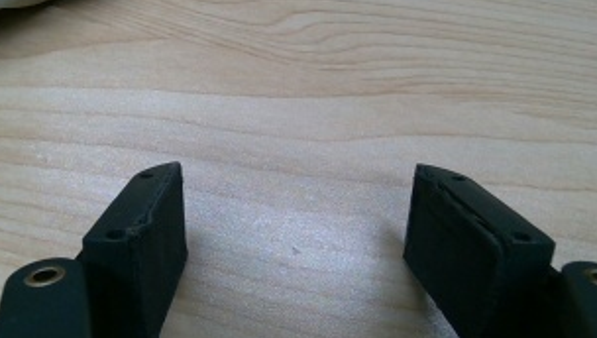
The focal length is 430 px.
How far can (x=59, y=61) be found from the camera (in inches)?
5.69

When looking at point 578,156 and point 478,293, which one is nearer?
point 478,293

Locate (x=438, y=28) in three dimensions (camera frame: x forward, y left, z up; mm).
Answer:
(157, -49, 50)

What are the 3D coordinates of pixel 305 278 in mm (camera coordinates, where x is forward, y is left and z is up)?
(111, -2, -29)

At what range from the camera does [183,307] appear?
0.346ft

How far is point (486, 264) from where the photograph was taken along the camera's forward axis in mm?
72

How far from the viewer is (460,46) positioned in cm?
15.3

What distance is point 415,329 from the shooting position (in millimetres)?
107

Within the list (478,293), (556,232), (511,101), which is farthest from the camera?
(511,101)

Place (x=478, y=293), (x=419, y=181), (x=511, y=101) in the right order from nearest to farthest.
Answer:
(x=478, y=293)
(x=419, y=181)
(x=511, y=101)

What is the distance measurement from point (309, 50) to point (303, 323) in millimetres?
91

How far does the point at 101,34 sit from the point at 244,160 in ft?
0.25

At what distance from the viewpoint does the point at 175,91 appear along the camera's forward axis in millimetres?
139

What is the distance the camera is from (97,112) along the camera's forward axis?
135 millimetres

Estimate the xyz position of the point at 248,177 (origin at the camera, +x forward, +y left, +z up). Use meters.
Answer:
(0.125, 0.015, -0.003)

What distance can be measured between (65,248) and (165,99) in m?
0.06

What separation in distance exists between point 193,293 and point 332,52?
0.09 meters

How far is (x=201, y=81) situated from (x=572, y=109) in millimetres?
119

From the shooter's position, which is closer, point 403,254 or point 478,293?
point 478,293

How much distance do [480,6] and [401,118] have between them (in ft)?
0.20

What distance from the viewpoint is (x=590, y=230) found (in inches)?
4.78

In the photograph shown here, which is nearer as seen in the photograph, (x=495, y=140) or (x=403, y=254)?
(x=403, y=254)

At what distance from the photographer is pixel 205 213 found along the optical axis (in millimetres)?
119
